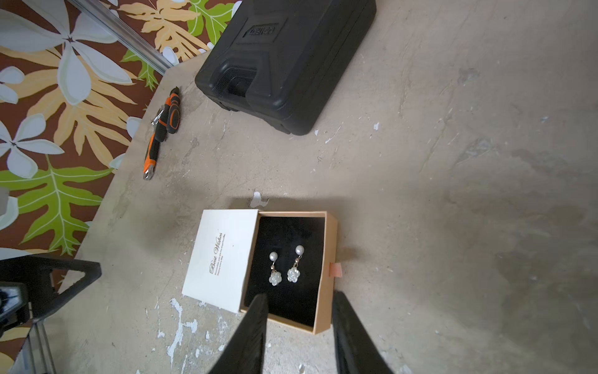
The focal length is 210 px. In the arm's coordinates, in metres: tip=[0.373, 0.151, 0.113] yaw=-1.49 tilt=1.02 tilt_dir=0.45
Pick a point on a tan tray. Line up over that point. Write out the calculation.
Tan tray: pixel (327, 275)
Where the gripper would land: (361, 302)
Gap right in the picture ≈ -0.019 m
Gap up in the picture ≈ 0.019 m
Picture right, in the arm's axes = (cos(yaw), sin(yaw)) = (cos(-1.49), sin(-1.49)) = (0.081, -0.997)
Picture up, in the arm's axes = (-sin(yaw), cos(yaw)) = (0.997, 0.081)
Move = gap right × picture right + gap up × picture up = -0.019 × (0.081, -0.997) + 0.019 × (0.997, 0.081) = (0.017, 0.020) m
Target = tip + move = (0.373, 0.151) + (0.017, 0.020) = (0.390, 0.171) m
Length of the move = √(0.017² + 0.020²) = 0.026 m
Lined up before moving (within 0.02 m)? 0.026 ≥ 0.02, so no
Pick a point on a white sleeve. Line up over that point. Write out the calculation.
White sleeve: pixel (220, 259)
Where the gripper would land: (361, 302)
Gap right in the picture ≈ -0.133 m
Gap up in the picture ≈ 0.037 m
Picture right, in the arm's axes = (cos(yaw), sin(yaw)) = (cos(-1.49), sin(-1.49)) = (0.081, -0.997)
Picture up, in the arm's axes = (-sin(yaw), cos(yaw)) = (0.997, 0.081)
Move = gap right × picture right + gap up × picture up = -0.133 × (0.081, -0.997) + 0.037 × (0.997, 0.081) = (0.026, 0.136) m
Target = tip + move = (0.373, 0.151) + (0.026, 0.136) = (0.399, 0.287) m
Length of the move = √(0.026² + 0.136²) = 0.138 m
Lined up before moving (within 0.02 m)? 0.138 ≥ 0.02, so no
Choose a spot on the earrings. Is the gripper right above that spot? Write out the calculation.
Earrings: pixel (294, 275)
Where the gripper would land: (361, 302)
Gap right in the picture ≈ -0.050 m
Gap up in the picture ≈ 0.020 m
Picture right, in the arm's axes = (cos(yaw), sin(yaw)) = (cos(-1.49), sin(-1.49)) = (0.081, -0.997)
Picture up, in the arm's axes = (-sin(yaw), cos(yaw)) = (0.997, 0.081)
Move = gap right × picture right + gap up × picture up = -0.050 × (0.081, -0.997) + 0.020 × (0.997, 0.081) = (0.016, 0.051) m
Target = tip + move = (0.373, 0.151) + (0.016, 0.051) = (0.389, 0.202) m
Length of the move = √(0.016² + 0.051²) = 0.053 m
Lined up (within 0.02 m)? 0.053 ≥ 0.02, so no
